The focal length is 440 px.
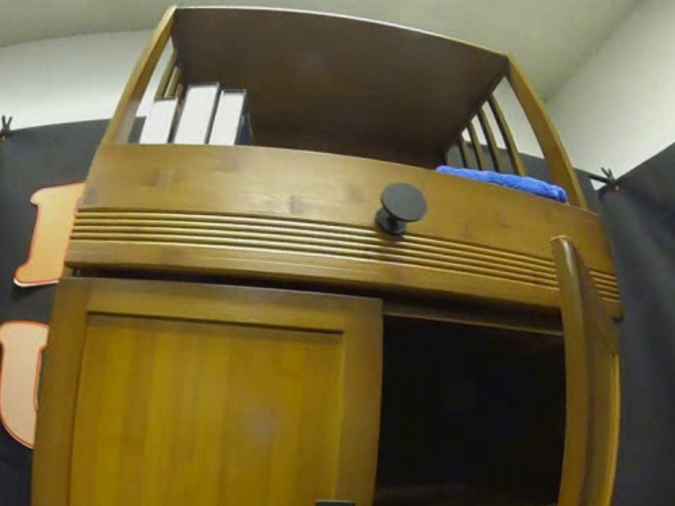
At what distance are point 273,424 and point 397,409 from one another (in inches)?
15.41

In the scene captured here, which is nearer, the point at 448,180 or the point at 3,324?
the point at 448,180

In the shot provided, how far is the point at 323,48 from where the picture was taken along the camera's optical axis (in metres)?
0.669

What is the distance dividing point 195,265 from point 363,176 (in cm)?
18.1

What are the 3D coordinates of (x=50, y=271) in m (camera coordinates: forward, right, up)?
(0.773, -0.597, -0.015)

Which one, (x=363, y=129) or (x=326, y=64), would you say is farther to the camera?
(x=363, y=129)

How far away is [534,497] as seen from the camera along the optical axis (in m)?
0.419

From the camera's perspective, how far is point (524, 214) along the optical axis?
16.79 inches

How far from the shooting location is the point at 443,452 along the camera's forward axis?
2.069 feet

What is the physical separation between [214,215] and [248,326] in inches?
4.34

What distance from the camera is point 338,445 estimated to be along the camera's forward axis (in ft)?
0.978

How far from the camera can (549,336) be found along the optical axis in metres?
0.407

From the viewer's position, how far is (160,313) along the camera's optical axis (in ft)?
1.010

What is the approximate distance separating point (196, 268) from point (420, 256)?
187 mm

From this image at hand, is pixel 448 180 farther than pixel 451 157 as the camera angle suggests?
No

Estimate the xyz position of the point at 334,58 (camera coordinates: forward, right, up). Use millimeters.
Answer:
(691, 15, 388)

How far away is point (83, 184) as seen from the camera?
87.9 cm

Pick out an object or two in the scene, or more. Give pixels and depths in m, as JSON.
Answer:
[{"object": "shoe cabinet", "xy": [317, 398], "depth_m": 0.311}]
